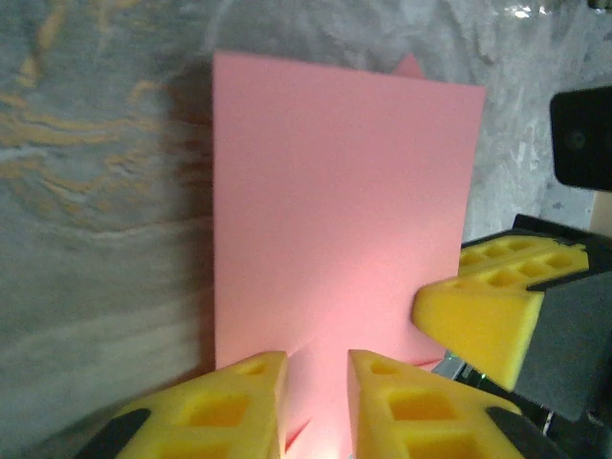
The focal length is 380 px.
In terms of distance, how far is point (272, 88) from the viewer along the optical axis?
72mm

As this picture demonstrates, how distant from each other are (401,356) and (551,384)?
0.050 meters

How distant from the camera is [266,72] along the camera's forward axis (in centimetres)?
7.0

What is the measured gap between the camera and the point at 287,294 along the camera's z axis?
0.296 ft

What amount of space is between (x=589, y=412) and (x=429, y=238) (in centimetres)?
9.4

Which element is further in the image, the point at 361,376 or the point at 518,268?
the point at 518,268

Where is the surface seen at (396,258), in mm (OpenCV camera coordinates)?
(26, 9, 116)

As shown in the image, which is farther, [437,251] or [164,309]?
[437,251]

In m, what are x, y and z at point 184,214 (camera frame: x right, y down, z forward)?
(-0.024, -0.003, 0.071)

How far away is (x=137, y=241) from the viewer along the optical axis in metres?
0.065

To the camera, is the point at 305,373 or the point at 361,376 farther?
the point at 305,373

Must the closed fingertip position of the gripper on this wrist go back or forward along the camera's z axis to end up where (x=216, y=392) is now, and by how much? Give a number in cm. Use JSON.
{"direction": "back", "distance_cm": 2.2}

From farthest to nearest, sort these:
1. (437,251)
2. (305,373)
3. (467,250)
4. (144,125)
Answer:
(467,250) > (437,251) > (305,373) > (144,125)

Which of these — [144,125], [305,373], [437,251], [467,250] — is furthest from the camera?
[467,250]

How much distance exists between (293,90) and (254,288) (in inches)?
1.68

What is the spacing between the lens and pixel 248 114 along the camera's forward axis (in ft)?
0.230

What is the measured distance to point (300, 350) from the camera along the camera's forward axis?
100 millimetres

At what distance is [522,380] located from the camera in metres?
0.122

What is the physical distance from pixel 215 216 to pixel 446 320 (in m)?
0.091

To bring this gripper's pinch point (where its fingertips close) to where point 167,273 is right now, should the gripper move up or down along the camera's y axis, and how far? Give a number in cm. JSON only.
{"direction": "up", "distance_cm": 2.7}

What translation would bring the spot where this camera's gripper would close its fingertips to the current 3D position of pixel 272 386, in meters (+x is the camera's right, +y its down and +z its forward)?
(-0.009, -0.005, -0.022)

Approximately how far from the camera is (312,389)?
0.108 metres

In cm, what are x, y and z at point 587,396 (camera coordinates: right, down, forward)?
(9.7, 5.9, 13.1)

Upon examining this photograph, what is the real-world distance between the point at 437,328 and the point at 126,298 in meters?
0.102

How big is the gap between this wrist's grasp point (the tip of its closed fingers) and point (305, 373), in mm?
12

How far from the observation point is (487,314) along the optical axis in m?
0.121

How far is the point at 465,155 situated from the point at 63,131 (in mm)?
112
